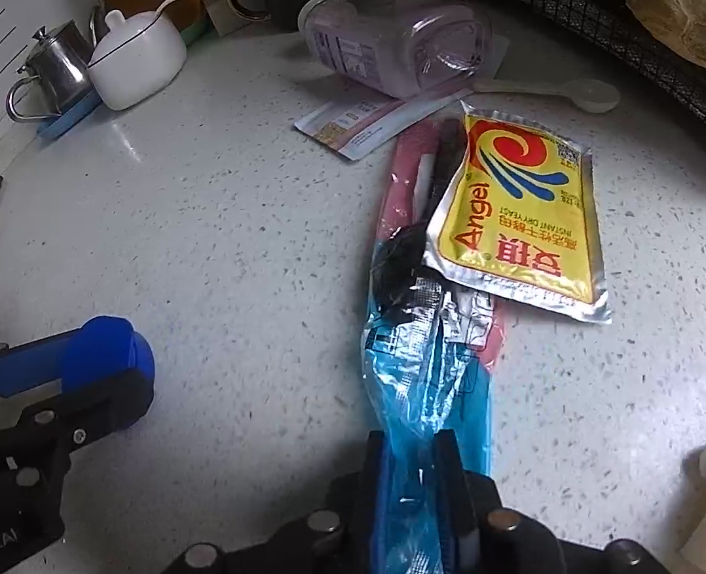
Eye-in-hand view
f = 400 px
What is the distance between the camera and the speckled white table at (177, 261)? -> It's roughly 18.1 cm from the lens.
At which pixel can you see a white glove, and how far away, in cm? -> I can't spot any white glove.
